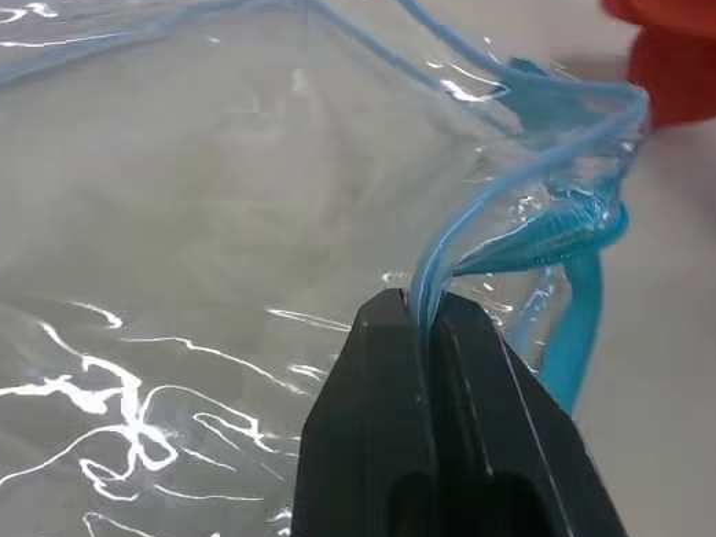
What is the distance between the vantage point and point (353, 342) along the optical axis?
0.07 meters

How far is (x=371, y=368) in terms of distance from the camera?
0.07m

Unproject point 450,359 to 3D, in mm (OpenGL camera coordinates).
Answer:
(12, -12, -70)

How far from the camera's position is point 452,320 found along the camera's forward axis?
76 millimetres

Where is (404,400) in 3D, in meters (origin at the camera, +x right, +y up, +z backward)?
(0.005, -0.015, -0.063)

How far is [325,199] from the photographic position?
0.18m

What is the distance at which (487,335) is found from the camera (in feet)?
0.24

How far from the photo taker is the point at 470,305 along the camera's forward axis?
0.08m

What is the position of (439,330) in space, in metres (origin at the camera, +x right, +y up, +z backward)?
(0.011, -0.009, -0.075)

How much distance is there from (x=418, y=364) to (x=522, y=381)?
13 mm

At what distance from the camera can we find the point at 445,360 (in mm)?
70

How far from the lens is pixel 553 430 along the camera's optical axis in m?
0.06

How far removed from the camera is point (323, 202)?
0.600ft
